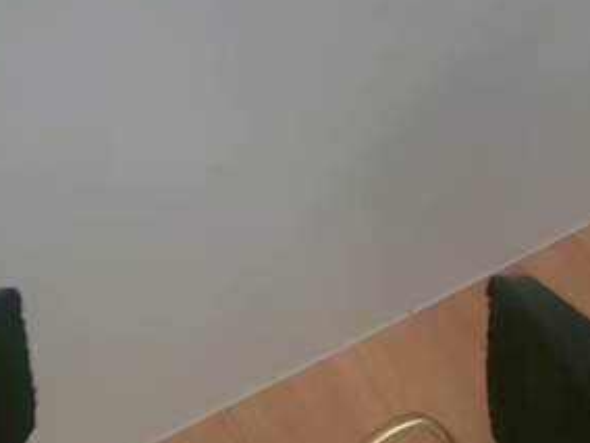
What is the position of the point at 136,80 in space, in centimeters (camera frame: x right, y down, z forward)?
(-6.2, -5.6, 31.9)

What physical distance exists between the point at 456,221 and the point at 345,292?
0.256 feet

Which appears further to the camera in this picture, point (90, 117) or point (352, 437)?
point (352, 437)

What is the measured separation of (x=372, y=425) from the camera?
503 millimetres

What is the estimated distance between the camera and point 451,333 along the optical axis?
52.5cm

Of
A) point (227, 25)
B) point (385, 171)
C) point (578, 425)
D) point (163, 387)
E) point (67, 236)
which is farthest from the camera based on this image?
point (163, 387)

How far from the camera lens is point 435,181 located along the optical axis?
443 mm

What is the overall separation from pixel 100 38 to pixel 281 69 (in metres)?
0.078

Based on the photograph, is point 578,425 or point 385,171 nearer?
point 578,425

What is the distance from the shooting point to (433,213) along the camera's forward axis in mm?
465

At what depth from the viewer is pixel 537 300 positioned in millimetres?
106

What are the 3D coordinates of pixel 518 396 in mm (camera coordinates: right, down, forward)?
(29, 23, 107)

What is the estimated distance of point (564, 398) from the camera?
0.088 metres

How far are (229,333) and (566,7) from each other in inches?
10.08

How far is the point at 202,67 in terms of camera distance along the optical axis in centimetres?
32.6

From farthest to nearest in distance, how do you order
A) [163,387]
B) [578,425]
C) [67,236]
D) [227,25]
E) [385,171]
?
[163,387] > [385,171] > [67,236] > [227,25] > [578,425]

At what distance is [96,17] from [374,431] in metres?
0.313

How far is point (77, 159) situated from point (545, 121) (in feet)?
0.830

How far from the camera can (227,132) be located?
357 millimetres

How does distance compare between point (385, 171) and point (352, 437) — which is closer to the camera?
point (385, 171)

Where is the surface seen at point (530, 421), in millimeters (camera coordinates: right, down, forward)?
(30, 25, 102)

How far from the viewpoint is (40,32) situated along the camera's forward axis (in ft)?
0.947
